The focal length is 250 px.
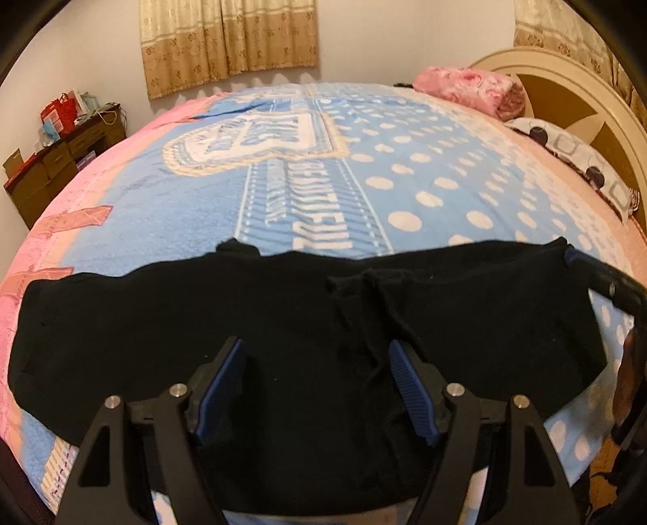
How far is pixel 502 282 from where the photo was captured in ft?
0.461

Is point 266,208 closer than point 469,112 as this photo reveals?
Yes

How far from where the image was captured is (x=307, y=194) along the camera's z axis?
0.244m

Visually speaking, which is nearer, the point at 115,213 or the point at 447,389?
the point at 447,389

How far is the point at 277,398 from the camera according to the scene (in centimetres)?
10.7

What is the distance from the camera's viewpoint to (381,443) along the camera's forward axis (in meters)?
0.090

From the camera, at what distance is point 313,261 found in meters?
0.149

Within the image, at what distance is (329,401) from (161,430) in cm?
7.7

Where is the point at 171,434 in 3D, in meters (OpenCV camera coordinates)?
(-0.039, 0.043, 0.048)

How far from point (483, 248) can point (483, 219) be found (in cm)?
7.6

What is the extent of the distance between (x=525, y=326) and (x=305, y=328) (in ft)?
0.484

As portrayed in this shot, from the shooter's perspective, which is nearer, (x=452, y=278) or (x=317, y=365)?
(x=317, y=365)

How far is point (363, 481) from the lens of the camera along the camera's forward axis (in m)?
0.079

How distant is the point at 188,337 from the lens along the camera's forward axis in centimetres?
12.3

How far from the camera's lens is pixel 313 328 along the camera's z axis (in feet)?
0.418

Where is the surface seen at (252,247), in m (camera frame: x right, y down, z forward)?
(-0.045, -0.020, 0.169)

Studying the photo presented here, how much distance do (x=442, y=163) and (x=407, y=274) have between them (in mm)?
255
